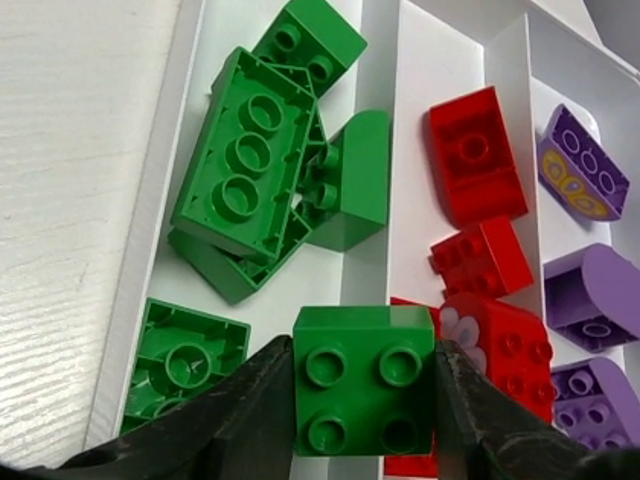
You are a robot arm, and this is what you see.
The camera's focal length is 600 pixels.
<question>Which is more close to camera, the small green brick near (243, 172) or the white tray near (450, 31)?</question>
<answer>From the camera's viewpoint, the closer of the small green brick near (243, 172) and the white tray near (450, 31) is the small green brick.</answer>
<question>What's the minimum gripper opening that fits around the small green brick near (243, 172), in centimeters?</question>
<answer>Edge to edge, the small green brick near (243, 172) spans 3.3 centimeters.</answer>
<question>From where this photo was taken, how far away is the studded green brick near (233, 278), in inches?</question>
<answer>The camera is separated from the studded green brick near (233, 278) by 7.4 inches.</answer>
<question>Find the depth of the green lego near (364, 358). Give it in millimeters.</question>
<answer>In this image, the depth of the green lego near (364, 358) is roughly 135 millimeters.</answer>
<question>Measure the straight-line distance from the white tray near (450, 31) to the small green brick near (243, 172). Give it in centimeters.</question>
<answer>The Euclidean distance from the white tray near (450, 31) to the small green brick near (243, 172) measures 18.7 centimeters.</answer>
